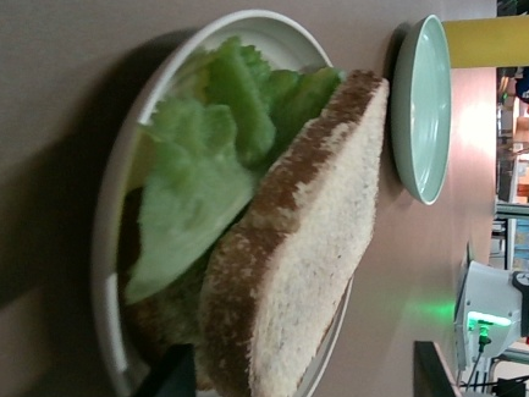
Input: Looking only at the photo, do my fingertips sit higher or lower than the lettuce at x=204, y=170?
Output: lower
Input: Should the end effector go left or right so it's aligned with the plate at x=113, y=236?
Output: left
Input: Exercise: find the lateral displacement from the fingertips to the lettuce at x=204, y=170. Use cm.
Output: left by 3.0 centimetres
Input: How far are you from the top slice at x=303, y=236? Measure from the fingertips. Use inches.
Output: 1.8 inches
